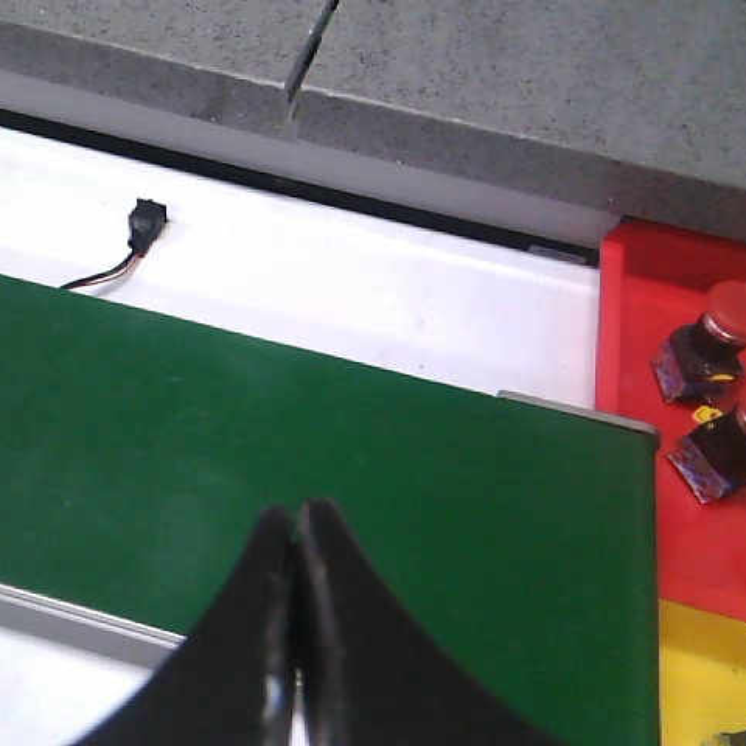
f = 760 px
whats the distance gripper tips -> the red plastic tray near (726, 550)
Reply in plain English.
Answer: The red plastic tray near (726, 550) is located 14.0 inches from the end effector's fingertips.
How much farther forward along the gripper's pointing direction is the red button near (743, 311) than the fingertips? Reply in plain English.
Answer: Ignoring sideways offset, the red button near (743, 311) is ahead of the fingertips along the tool axis by 10.8 inches.
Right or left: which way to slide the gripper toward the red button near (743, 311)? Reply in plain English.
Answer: With respect to the fingers, the red button near (743, 311) is located on the right.
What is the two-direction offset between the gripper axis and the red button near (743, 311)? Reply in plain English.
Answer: To line the gripper up with the red button near (743, 311) in its own frame, it should move 9.0 inches to the right and 1.8 inches down.
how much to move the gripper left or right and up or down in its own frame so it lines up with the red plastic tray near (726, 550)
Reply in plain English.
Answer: In the tool frame, pointing the fingers straight at the red plastic tray near (726, 550) calls for a shift of 8.6 inches to the right and 6.3 inches down.
